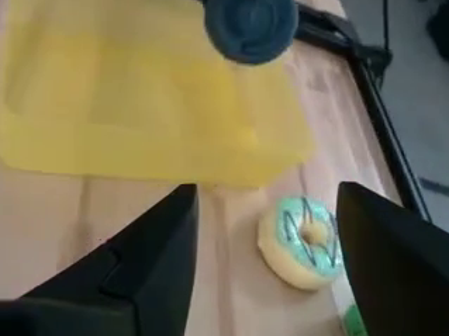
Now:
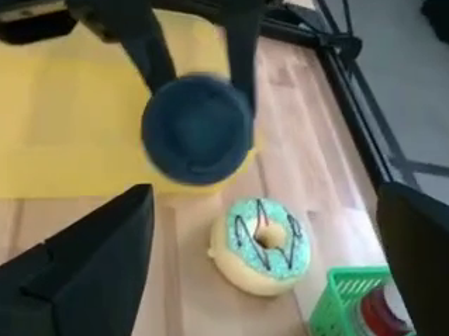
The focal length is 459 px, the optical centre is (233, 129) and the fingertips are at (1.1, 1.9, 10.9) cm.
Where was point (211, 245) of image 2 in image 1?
[260, 236]
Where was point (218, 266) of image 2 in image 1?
[265, 257]
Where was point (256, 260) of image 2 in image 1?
[304, 255]
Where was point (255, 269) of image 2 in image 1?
[301, 263]
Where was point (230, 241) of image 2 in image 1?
[279, 234]
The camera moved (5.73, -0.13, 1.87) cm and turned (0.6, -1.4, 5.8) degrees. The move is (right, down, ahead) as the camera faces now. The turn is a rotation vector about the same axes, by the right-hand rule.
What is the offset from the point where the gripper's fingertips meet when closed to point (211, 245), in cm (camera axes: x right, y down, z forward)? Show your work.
In image 1: (260, 236)
Lens distortion: small
Corrected for the turn = (260, 236) rotated by (-0.6, 1.4, -5.8) degrees = (282, 237)
Shift in x = 282 − 211 = 71 px
Pixels from centre = 282 − 233 = 49 px
Depth = (focal length × move right − pixels from centre × move ahead) / shift = (459 × 5.73 − 49 × 1.87) / 71 = (2630.07 − 91.63) / 71 = 2538.44 / 71 = 35.8 cm
Right of the camera = (x − centre x) × depth / focal length = (211 − 233) × 35.8 / 459 = -1.7 cm
Down from the camera = (y − centre y) × depth / focal length = (245 − 129) × 35.8 / 459 = 9.0 cm
From the fingertips = (right, down, depth) − fingertips = (-1.7, 9.0, 35.8) − (1.1, 1.9, 10.9) = (-2.8, 7.1, 24.9) cm
Would closing now pinch that exact spot? no
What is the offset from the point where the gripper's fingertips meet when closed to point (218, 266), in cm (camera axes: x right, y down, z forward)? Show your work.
In image 1: (265, 257)
Lens distortion: small
Corrected for the turn = (265, 257) rotated by (-0.6, 1.4, -5.8) degrees = (289, 258)
Shift in x = 289 − 218 = 71 px
Pixels from centre = 289 − 233 = 56 px
Depth = (focal length × move right − pixels from centre × move ahead) / shift = (459 × 5.73 − 56 × 1.87) / 71 = (2630.07 − 104.72) / 71 = 2525.35 / 71 = 35.6 cm
Right of the camera = (x − centre x) × depth / focal length = (218 − 233) × 35.6 / 459 = -1.2 cm
Down from the camera = (y − centre y) × depth / focal length = (266 − 129) × 35.6 / 459 = 10.6 cm
From the fingertips = (right, down, depth) − fingertips = (-1.2, 10.6, 35.6) − (1.1, 1.9, 10.9) = (-2.3, 8.7, 24.7) cm
Would closing now pinch that exact spot? no
